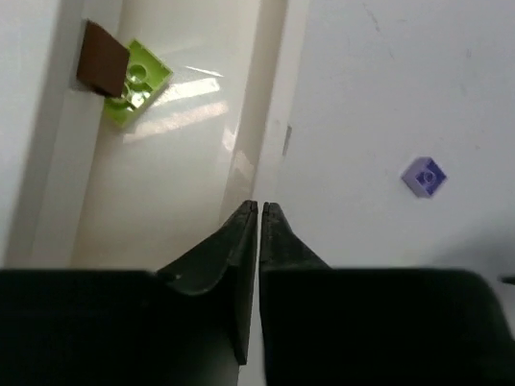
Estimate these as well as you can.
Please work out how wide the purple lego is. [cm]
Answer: about 3.9 centimeters
